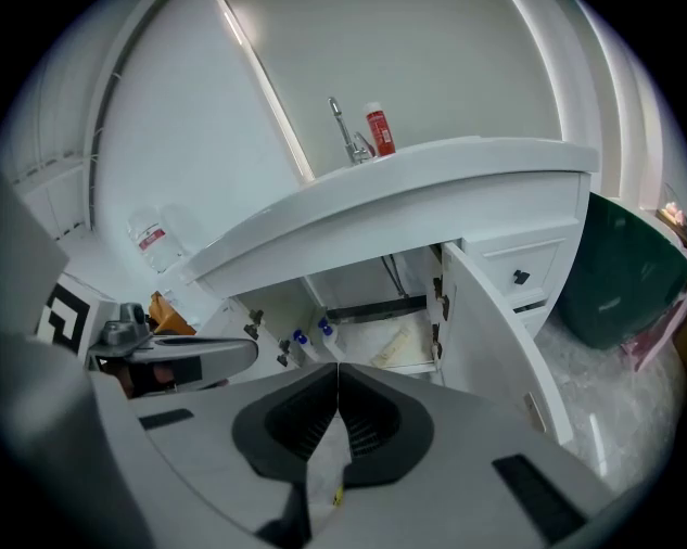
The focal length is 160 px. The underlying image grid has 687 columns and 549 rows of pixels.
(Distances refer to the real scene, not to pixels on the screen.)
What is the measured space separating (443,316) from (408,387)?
0.334 metres

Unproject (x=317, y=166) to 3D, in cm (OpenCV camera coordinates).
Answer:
(-13.0, -55.0, 74.9)

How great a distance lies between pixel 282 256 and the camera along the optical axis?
29.7cm

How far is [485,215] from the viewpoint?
0.206m

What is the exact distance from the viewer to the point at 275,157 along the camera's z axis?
61.2 centimetres

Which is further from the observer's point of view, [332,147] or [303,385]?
[332,147]

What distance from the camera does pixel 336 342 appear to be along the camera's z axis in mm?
563

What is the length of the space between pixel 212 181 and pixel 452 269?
3.607 ft

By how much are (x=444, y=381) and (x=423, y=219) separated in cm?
44.9

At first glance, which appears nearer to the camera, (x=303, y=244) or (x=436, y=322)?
(x=303, y=244)

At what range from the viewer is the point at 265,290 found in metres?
0.572

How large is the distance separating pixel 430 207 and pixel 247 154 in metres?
0.825

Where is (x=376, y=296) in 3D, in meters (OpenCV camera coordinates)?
(0.190, 0.130, 0.942)

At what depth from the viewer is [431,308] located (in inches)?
21.44

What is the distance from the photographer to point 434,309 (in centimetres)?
48.0

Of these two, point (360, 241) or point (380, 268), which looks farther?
point (380, 268)

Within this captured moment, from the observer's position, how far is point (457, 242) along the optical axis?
9.57 inches

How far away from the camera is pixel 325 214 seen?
0.223m

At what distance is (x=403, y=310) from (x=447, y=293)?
64.5 cm

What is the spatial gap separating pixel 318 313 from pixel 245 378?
0.537 m

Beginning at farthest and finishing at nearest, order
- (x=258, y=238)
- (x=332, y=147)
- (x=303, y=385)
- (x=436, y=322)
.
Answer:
(x=332, y=147) → (x=436, y=322) → (x=258, y=238) → (x=303, y=385)

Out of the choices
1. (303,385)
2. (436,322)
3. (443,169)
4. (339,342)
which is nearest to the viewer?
(303,385)

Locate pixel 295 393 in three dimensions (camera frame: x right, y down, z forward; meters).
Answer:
(-0.021, 0.052, 0.060)
